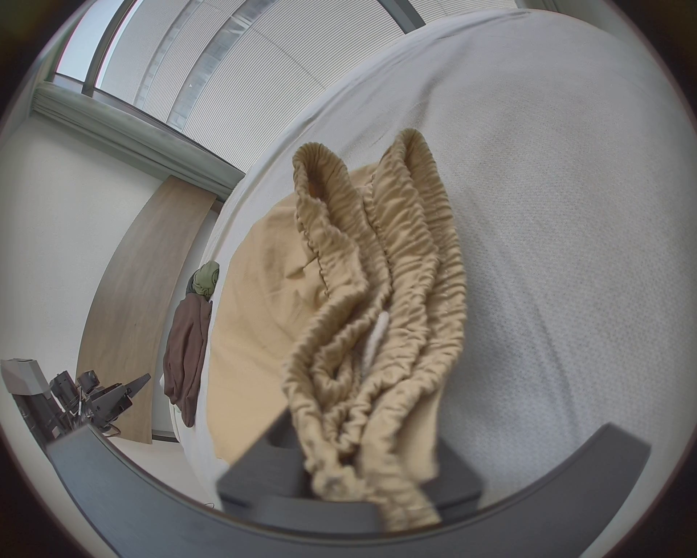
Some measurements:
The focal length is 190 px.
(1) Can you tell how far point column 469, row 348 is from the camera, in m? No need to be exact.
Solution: Roughly 0.06 m
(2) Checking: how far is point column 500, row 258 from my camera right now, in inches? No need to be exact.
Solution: Roughly 3 in
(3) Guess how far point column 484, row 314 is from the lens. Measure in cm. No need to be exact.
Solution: Roughly 7 cm
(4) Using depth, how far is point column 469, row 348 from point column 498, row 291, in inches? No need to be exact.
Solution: Roughly 1 in
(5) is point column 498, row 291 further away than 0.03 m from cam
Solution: Yes
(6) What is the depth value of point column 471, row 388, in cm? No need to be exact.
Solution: Roughly 6 cm
